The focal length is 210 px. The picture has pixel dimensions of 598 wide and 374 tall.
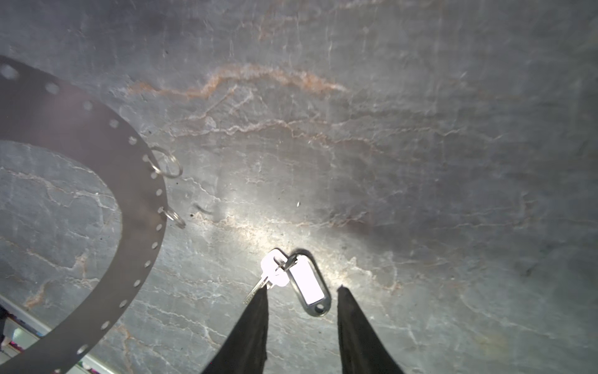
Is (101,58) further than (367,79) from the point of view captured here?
Yes

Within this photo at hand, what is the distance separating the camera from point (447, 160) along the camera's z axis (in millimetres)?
136

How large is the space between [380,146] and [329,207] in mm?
53

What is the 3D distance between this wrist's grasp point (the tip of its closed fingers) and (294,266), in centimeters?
6.6

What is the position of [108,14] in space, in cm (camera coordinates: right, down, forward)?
(-15.7, -12.5, 17.0)

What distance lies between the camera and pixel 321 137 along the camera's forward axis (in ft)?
0.49

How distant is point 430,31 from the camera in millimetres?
131

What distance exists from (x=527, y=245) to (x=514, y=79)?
9.6 cm

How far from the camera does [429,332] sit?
0.15m

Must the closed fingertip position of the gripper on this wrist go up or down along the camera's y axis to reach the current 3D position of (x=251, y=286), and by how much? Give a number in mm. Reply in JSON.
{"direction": "down", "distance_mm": 30}

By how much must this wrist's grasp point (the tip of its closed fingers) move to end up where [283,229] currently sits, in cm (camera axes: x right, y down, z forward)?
(-1.3, -1.5, 6.5)

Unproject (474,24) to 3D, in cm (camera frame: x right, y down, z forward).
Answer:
(10.4, -8.8, 12.7)

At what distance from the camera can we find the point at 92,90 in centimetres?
17.9

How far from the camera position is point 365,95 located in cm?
14.1

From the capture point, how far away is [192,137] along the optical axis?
0.545 feet

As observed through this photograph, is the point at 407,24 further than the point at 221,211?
No

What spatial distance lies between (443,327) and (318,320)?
8.7 centimetres

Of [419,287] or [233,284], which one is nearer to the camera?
[419,287]

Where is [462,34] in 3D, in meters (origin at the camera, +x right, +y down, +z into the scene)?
(0.098, -0.083, 0.128)

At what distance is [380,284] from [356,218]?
4.7cm

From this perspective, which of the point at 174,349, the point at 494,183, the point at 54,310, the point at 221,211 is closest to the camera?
the point at 494,183

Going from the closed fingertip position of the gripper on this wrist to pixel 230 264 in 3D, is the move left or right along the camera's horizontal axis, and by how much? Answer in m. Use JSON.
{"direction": "left", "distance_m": 0.057}

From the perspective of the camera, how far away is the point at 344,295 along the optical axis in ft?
0.28

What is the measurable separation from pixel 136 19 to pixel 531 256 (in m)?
0.32

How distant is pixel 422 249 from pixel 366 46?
0.435 ft

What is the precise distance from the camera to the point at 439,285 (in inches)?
5.63

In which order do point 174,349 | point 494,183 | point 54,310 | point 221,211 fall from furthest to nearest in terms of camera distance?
point 54,310 > point 174,349 > point 221,211 > point 494,183
